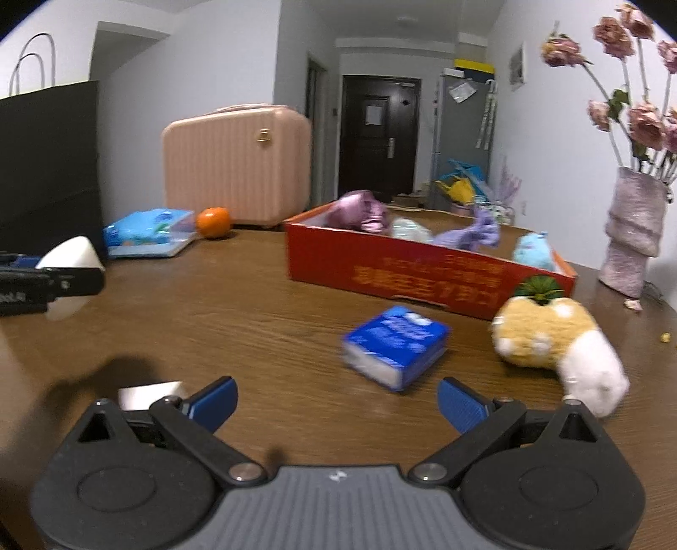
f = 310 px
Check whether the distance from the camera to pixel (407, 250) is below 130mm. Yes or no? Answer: No
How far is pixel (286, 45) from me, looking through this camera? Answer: About 220.2cm
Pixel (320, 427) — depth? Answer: About 18.8cm
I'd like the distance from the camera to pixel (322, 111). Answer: About 360.0cm
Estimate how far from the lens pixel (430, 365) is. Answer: About 24.4cm
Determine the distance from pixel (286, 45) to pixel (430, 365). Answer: About 325.2cm
